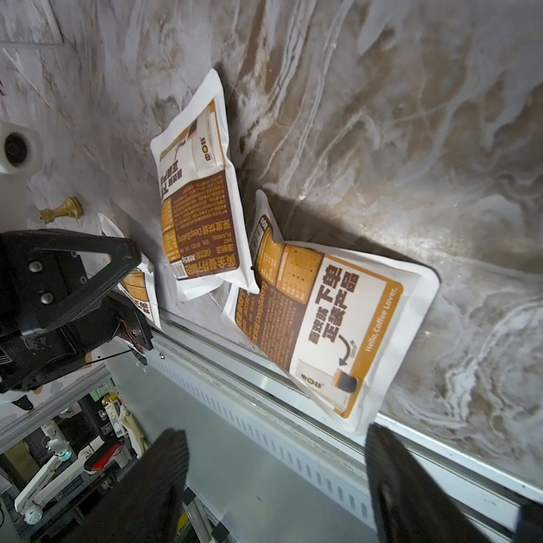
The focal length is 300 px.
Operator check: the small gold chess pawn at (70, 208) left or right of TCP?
Left.
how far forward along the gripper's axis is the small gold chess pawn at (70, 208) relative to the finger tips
33.7 cm.
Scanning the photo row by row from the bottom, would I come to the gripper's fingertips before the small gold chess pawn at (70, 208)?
Yes.
